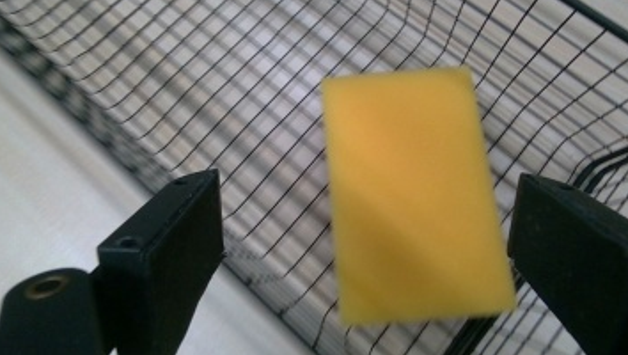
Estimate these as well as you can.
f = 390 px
Distance of the spot at (x=428, y=55) from the lens, in cm? Reply in plain English.
20.8 cm.
What is the distance between the camera and the spot at (x=607, y=240), in cm? Reply in plain English.
I'd estimate 6.4 cm.
Check whether the spot at (x=476, y=57) lies at a greater depth than the spot at (x=139, y=336). Return a boolean.
True
